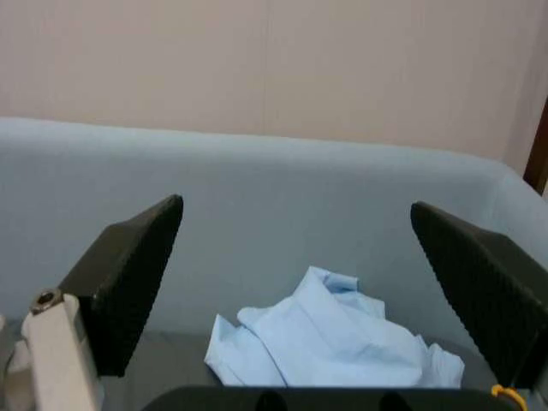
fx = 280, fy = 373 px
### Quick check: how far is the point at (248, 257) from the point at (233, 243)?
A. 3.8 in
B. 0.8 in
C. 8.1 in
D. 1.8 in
D

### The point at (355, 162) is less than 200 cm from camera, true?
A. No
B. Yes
B

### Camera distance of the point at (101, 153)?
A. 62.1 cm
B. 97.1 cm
A

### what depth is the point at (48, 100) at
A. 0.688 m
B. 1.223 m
A

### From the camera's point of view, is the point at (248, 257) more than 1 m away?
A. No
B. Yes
A

